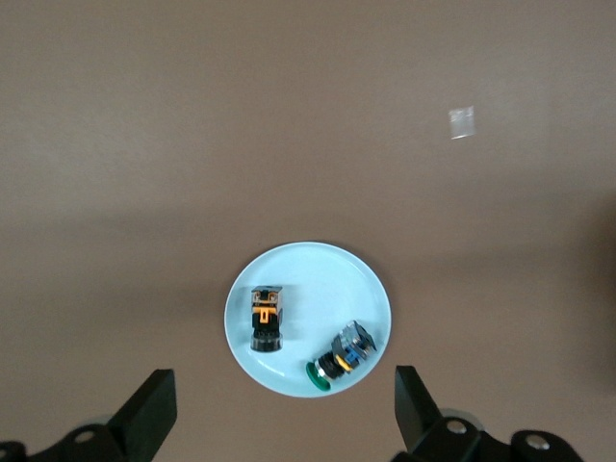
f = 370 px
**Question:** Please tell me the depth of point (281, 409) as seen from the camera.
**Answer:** 18.0 inches

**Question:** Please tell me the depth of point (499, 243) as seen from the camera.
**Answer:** 16.3 inches

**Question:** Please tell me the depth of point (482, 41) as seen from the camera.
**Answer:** 14.7 inches

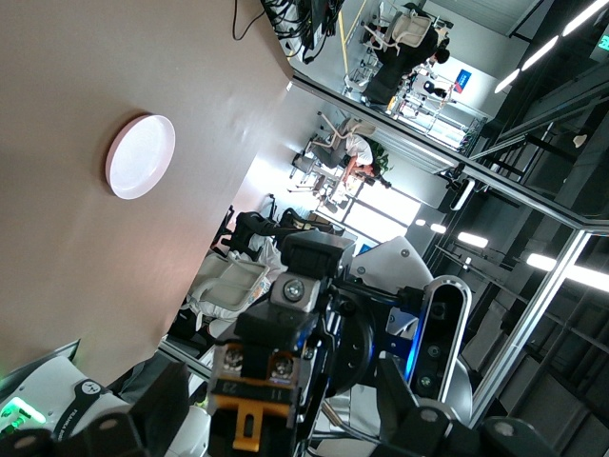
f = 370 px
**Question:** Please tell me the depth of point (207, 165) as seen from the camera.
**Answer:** 41.0 inches

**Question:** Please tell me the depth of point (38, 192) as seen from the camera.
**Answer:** 21.7 inches

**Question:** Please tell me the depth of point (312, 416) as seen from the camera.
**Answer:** 9.7 inches

